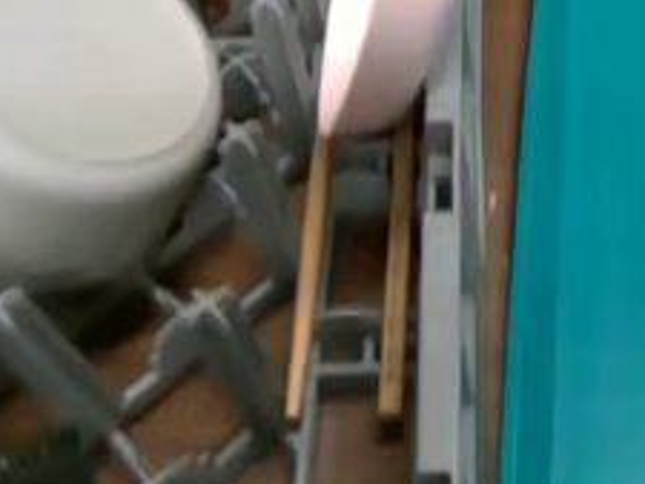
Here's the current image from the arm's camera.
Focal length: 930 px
In this image, which is closer: the spot at pixel 543,147 or the spot at pixel 64,385?
the spot at pixel 64,385
How far away does the spot at pixel 173,433 sit from the point where this was shot?
328 mm
Figure out the depth difference between the spot at pixel 196,433 and the closer spot at pixel 460,38
60 mm
What is the depth value of the spot at pixel 523,58?
390 mm
Give the depth of the spot at pixel 265,316 relative to the camera.
342 mm
What distance is there between the spot at pixel 460,38 and the spot at pixel 523,58?
133 mm
